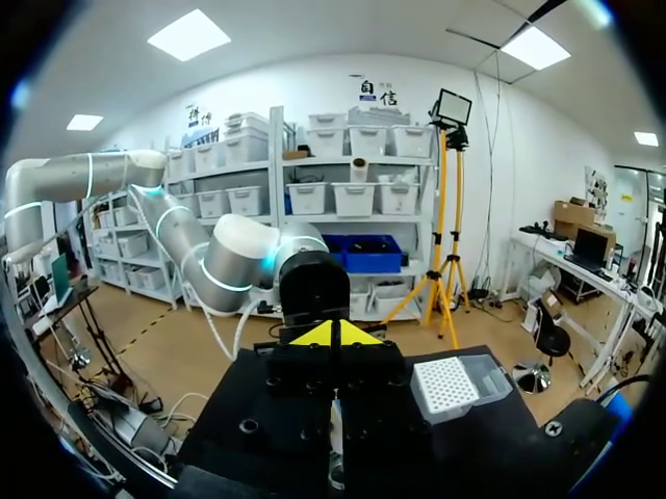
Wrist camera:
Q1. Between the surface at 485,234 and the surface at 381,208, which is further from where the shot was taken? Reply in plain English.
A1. That would be the surface at 485,234.

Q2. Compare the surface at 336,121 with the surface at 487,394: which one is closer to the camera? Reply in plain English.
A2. The surface at 487,394 is the nearer one.

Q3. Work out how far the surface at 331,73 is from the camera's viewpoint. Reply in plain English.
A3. The camera is 1.72 m from the surface at 331,73.

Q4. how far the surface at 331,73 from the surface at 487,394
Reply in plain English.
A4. 2.48 m

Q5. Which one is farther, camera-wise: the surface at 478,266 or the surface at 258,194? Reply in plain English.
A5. The surface at 478,266.

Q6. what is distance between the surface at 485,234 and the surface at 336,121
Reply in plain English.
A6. 1.88 m

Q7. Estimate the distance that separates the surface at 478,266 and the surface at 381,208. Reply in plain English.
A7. About 1.45 m, straight-line.

